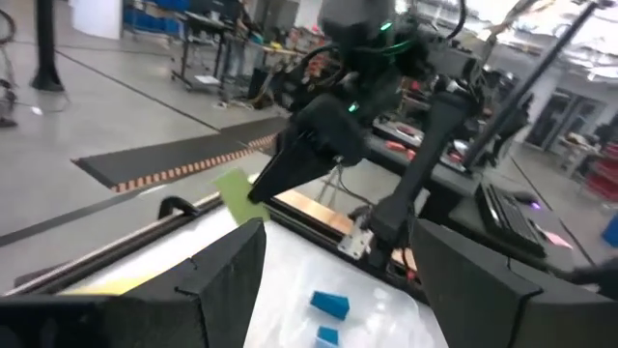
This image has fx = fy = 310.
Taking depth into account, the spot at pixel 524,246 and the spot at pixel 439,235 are 934 mm apart.
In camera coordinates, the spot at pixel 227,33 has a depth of 4017 mm.
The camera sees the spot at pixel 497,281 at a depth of 64 mm.
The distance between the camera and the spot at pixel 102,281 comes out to 454 mm.
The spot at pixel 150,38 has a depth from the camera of 5258 mm.
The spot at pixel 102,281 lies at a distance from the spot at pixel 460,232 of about 873 mm.
